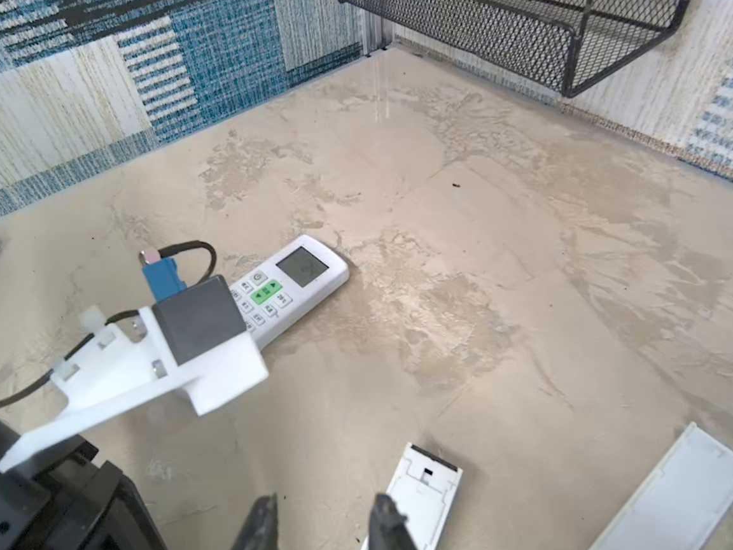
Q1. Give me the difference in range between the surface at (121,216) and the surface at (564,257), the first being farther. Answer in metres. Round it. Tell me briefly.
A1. by 0.08 m

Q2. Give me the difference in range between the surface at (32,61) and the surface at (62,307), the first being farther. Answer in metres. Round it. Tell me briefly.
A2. by 0.11 m

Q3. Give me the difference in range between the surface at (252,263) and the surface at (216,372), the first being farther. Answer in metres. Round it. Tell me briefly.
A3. by 0.19 m

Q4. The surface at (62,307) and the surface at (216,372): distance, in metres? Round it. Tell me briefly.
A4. Approximately 0.27 m.

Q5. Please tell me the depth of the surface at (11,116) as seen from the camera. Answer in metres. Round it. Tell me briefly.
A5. The surface at (11,116) sits about 0.46 m away.

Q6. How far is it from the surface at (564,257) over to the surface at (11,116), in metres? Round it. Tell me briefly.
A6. I'd say 0.59 m.

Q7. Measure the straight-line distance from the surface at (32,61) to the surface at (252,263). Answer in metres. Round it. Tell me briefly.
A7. Straight line: 0.36 m.

